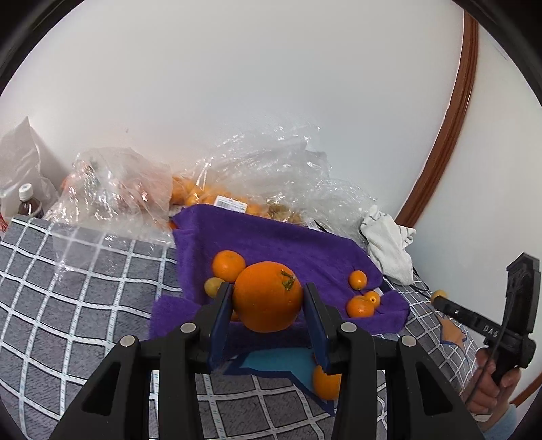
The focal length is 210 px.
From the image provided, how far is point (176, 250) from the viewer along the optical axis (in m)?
0.246

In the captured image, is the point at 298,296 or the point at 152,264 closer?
the point at 298,296

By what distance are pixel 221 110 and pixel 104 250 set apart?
319mm

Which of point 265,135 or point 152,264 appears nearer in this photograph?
point 152,264

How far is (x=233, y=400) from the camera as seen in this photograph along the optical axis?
129 mm

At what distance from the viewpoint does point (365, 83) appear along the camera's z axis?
0.368 meters

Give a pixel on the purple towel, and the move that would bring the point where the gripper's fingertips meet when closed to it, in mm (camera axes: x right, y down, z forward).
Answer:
[288,244], offset (35, -18, 242)

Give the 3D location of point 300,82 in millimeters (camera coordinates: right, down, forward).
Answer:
(66, -316, 348)

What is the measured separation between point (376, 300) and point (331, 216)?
26.2 centimetres

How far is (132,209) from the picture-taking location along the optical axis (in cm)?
23.4

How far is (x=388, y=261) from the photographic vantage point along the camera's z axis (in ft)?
1.359

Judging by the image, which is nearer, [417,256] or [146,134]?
[146,134]

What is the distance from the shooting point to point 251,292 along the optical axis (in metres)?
0.106

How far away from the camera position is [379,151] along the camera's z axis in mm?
498

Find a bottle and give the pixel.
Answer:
(28, 203)

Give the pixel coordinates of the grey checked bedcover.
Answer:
(85, 288)

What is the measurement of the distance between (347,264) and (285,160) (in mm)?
253

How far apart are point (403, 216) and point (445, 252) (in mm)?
216

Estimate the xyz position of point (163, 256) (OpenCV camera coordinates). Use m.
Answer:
(-0.126, 0.026, 0.229)

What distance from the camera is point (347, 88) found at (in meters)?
0.372
